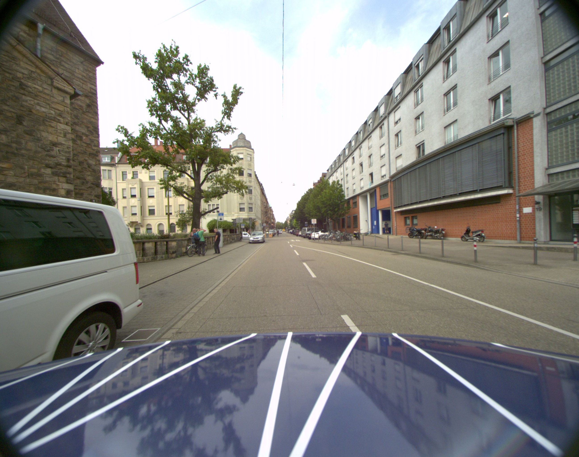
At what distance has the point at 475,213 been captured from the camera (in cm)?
1467

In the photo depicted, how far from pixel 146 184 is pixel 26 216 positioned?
4862 cm

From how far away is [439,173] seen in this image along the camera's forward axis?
1670 cm

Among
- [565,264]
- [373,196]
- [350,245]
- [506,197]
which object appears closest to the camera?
[565,264]

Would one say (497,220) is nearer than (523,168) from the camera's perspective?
No

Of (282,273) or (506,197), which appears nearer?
(282,273)

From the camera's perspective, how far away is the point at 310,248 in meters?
16.6

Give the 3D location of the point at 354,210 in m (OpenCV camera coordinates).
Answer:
(12.15, -3.83, 38.50)

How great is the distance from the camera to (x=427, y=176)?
17.6 m

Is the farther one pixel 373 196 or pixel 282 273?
pixel 373 196

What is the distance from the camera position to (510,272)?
6716 millimetres

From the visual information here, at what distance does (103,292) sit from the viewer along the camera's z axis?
2.39m

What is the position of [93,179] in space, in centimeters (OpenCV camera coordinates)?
(-1023, -265, 1054)

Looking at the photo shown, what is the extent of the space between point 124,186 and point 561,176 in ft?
186

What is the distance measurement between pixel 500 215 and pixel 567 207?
254 cm

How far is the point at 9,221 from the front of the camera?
1.70 metres

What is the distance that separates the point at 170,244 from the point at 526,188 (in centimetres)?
2010

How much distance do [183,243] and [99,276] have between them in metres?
10.9

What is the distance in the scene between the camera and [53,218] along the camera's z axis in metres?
2.03

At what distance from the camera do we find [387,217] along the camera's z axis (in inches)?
1195

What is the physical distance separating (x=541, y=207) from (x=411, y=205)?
9773 mm

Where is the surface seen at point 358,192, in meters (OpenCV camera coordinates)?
(11.92, -6.69, 35.76)

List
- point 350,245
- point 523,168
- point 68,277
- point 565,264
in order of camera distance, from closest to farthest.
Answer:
point 68,277, point 565,264, point 523,168, point 350,245
